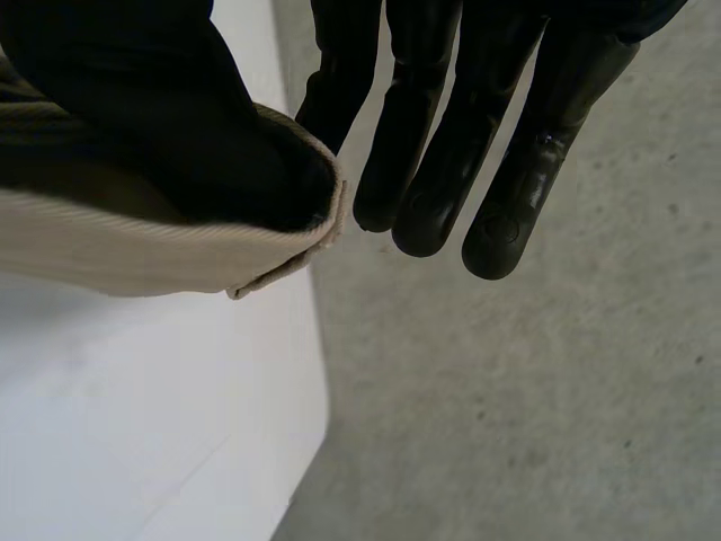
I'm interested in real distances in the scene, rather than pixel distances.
**how far is it the spot at pixel <464, 389> to the spot at pixel <681, 186>
Roughly is fine.**
approximately 351mm

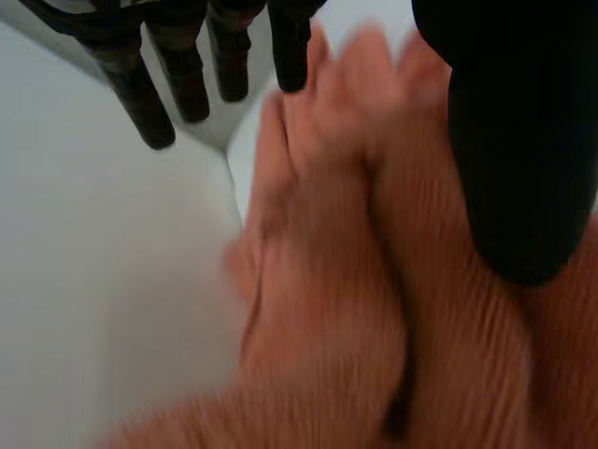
**how far is it the spot at pixel <135, 300> to the spot at pixel <23, 321>
Roughly is fine.**
approximately 76mm

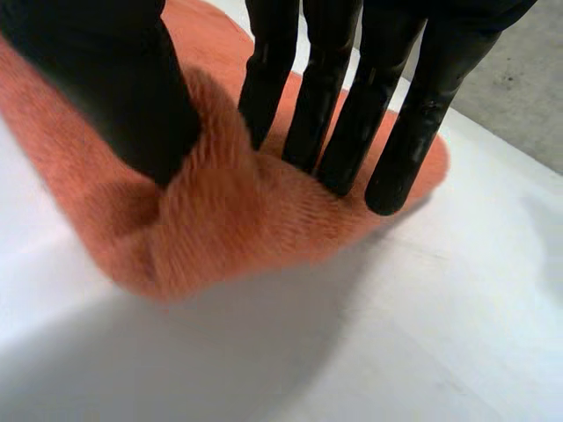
**how far is it the spot at pixel <526, 388> to the spot at pixel <448, 254>
Roughly is fine.**
approximately 75mm

